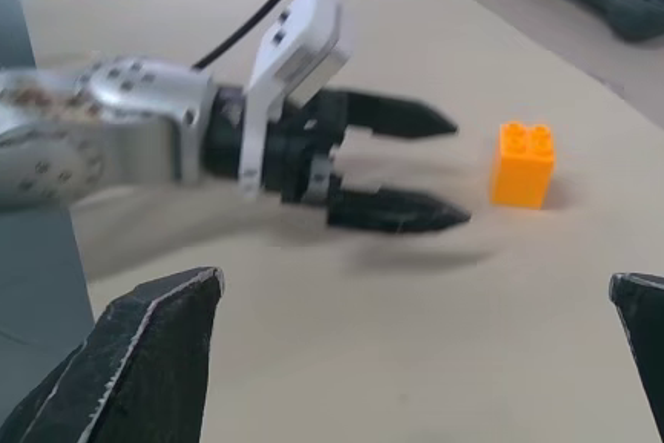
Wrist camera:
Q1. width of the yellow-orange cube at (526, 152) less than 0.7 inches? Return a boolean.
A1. false

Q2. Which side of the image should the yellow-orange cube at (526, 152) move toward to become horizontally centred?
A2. left

